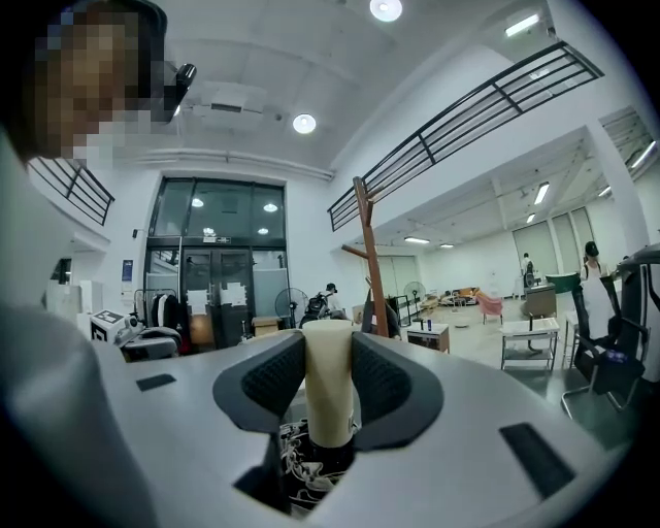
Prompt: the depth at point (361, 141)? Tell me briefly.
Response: The camera is 3.22 m from point (361, 141).

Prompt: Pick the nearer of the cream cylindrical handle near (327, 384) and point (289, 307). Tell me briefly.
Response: The cream cylindrical handle near (327, 384) is the nearer one.

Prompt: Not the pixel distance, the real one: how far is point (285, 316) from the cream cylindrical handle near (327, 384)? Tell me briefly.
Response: I'd say 3.68 m.

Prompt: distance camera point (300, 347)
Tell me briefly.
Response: 0.09 m, roughly.

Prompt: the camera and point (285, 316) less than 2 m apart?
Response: no

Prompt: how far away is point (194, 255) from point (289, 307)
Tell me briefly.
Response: That's roughly 2.52 m.

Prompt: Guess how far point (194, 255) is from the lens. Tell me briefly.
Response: 2.86 m, roughly.

